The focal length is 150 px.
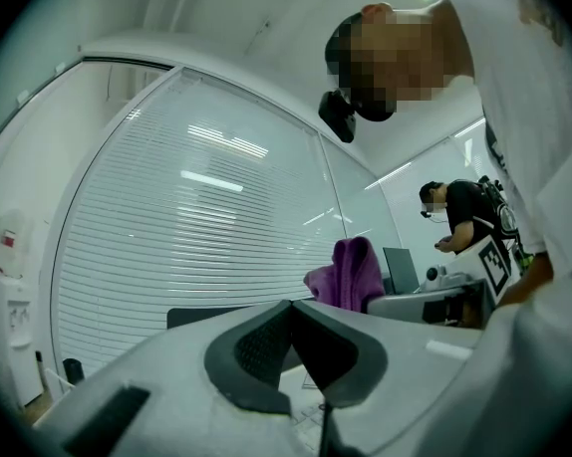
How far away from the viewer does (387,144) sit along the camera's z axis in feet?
6.049

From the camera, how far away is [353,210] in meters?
1.131

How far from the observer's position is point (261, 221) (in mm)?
626

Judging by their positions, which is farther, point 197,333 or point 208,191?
point 208,191

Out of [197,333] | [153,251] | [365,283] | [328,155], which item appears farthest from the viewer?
[328,155]

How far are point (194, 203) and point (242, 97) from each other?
3.256 feet

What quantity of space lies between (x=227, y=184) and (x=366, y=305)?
2.035 ft

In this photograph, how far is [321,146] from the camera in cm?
126.3

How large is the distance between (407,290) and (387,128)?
2134mm

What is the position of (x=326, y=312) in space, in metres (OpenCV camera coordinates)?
(0.024, 0.051, 0.083)

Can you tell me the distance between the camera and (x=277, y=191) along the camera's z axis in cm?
73.9

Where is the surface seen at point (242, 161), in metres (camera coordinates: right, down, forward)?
(-0.209, -0.321, 0.676)

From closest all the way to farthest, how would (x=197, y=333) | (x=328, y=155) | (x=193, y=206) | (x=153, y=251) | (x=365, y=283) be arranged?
(x=197, y=333) → (x=365, y=283) → (x=153, y=251) → (x=193, y=206) → (x=328, y=155)

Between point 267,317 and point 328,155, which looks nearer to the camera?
point 267,317

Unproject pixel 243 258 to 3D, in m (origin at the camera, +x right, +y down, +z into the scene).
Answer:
(-0.153, 0.108, 0.528)

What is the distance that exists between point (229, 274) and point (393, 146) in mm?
2651

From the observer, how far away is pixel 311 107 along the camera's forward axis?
1489 mm

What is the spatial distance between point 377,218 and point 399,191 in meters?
0.909

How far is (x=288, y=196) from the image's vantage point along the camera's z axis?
0.770 metres

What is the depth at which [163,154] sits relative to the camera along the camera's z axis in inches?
18.17

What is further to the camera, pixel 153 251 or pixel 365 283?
pixel 153 251

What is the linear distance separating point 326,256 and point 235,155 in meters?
0.684

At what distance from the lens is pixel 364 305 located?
0.395 ft
